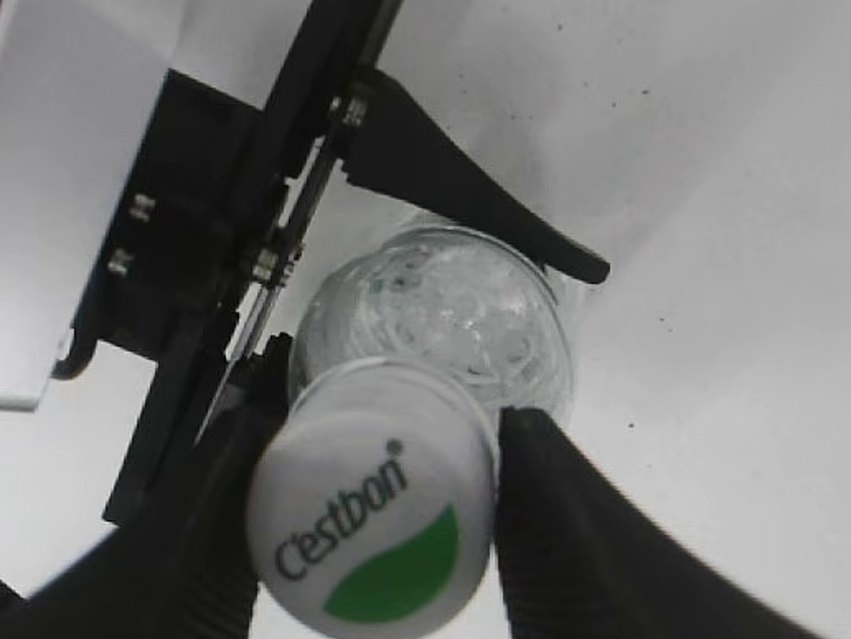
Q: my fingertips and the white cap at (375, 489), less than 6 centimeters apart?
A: Yes.
